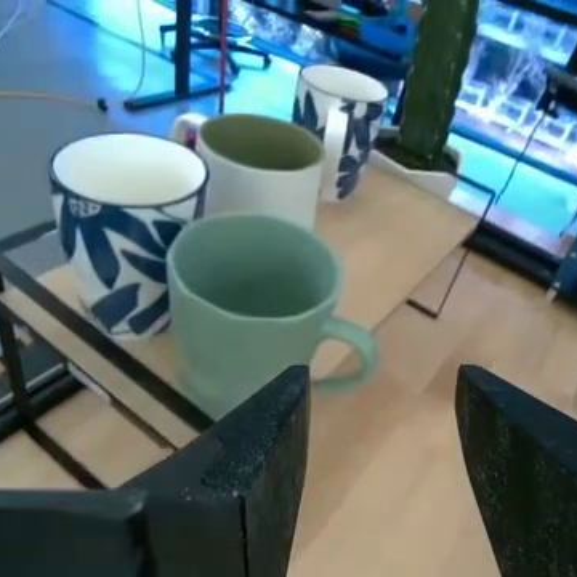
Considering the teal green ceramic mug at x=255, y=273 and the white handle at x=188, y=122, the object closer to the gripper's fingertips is the teal green ceramic mug.
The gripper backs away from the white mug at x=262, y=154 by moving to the right.
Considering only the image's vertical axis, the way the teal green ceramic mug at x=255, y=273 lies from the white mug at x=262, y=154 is down.
